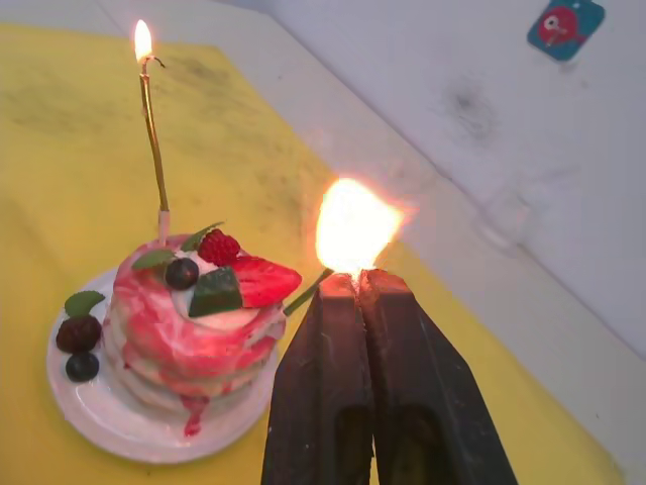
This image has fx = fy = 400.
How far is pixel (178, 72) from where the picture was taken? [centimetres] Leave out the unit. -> 46.0
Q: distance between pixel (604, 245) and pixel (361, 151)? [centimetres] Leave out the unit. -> 37.4
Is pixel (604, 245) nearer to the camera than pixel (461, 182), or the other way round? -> pixel (604, 245)
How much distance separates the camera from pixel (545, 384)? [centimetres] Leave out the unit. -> 41.0
